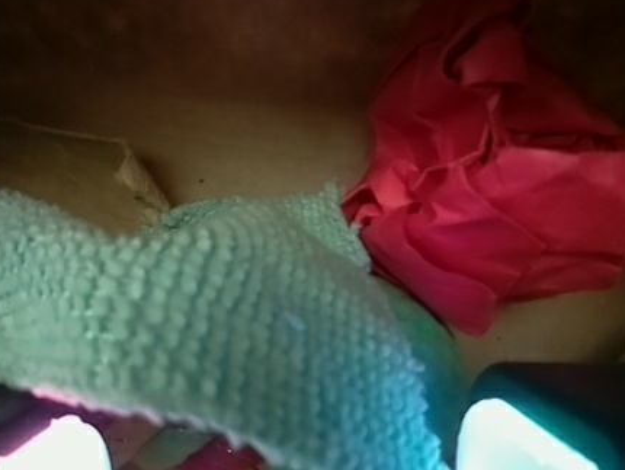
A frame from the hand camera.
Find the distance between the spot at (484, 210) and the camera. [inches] 2.5 in
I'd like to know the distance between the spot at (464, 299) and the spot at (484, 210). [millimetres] 15 mm
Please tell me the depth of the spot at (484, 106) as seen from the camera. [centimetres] 7.0 cm
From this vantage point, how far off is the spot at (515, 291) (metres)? 0.072 m
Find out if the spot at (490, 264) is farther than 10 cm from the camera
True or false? false
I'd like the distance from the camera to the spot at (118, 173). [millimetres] 98 mm
